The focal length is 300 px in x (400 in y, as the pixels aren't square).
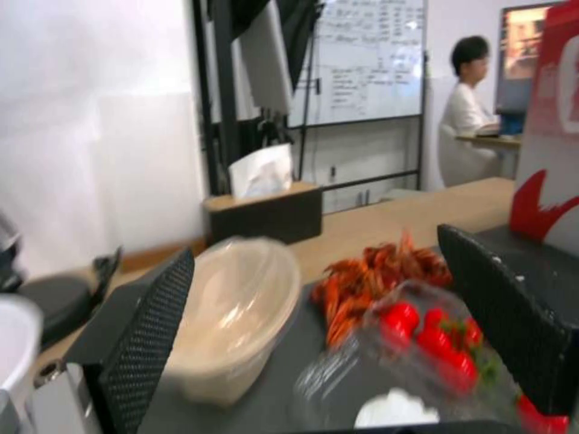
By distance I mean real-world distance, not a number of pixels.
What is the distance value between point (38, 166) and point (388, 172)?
10.494 feet

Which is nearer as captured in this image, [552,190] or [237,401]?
[237,401]

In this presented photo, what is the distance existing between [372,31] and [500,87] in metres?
1.52

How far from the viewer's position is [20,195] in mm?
491

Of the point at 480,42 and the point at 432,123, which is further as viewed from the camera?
the point at 432,123

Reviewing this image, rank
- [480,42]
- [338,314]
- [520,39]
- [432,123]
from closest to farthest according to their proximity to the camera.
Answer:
1. [338,314]
2. [520,39]
3. [480,42]
4. [432,123]

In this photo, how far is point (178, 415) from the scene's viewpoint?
0.894 ft

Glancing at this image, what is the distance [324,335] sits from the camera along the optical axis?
349 millimetres

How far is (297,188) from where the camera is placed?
0.59 m

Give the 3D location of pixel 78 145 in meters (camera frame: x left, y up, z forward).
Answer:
(0.367, 0.097, 0.506)

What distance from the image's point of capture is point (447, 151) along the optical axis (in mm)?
2123

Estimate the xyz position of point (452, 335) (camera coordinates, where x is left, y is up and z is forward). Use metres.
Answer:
(-0.163, -0.087, 0.290)

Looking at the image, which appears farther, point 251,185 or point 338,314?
point 251,185

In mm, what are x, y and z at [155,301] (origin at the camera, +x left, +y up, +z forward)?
(41, -19, 89)

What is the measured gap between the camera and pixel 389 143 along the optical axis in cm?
318.2

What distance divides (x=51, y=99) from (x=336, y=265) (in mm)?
509

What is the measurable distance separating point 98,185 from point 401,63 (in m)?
2.89

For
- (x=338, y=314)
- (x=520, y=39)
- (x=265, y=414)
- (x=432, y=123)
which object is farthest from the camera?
(x=432, y=123)

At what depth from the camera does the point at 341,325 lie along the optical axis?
1.102 ft

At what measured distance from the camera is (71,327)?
386mm

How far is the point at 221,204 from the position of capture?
0.53 meters

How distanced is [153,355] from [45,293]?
458mm

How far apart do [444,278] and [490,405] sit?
0.18 metres
